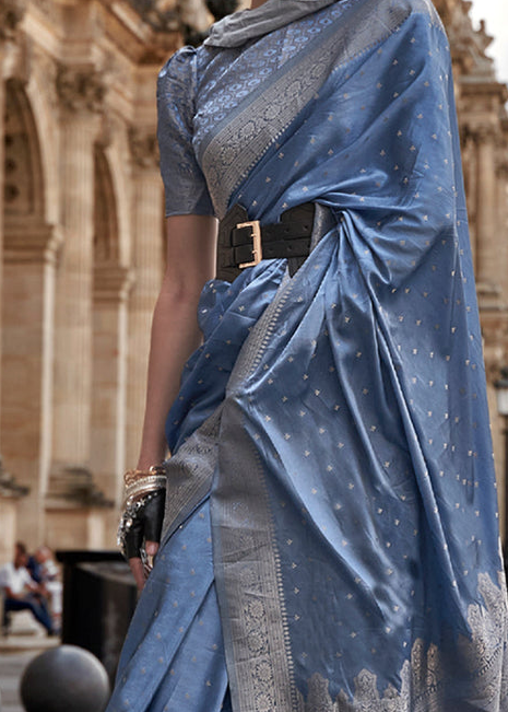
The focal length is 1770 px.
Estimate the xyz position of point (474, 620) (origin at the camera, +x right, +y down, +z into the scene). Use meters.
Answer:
(0.39, 0.47, 3.15)

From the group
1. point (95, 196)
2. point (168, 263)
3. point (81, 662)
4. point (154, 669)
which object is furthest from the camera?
point (95, 196)

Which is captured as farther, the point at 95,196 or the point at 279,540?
the point at 95,196

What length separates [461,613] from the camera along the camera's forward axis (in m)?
3.13

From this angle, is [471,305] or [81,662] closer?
[471,305]

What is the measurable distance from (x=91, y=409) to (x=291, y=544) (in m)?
30.2

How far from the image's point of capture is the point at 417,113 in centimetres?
333

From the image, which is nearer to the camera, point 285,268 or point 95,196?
point 285,268

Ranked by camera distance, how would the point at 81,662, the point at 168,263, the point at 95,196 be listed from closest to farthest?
1. the point at 168,263
2. the point at 81,662
3. the point at 95,196

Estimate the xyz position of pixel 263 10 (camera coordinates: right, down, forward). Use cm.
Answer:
(2, -69, 354)

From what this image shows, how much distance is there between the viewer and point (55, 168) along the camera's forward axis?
29.4 m

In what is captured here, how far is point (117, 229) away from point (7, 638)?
11920 mm

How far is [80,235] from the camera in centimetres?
2978

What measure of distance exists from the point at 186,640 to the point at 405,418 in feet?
1.79

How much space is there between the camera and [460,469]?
3.26m

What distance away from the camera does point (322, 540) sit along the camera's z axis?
3.05 m

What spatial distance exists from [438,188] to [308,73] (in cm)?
35

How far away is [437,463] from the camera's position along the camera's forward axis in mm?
3166

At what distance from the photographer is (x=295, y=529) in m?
3.08

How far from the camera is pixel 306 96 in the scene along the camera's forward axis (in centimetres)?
338

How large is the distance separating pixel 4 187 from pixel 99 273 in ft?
16.5

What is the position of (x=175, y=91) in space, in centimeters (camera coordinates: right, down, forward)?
(-16, -55, 365)

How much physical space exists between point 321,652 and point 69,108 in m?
27.2
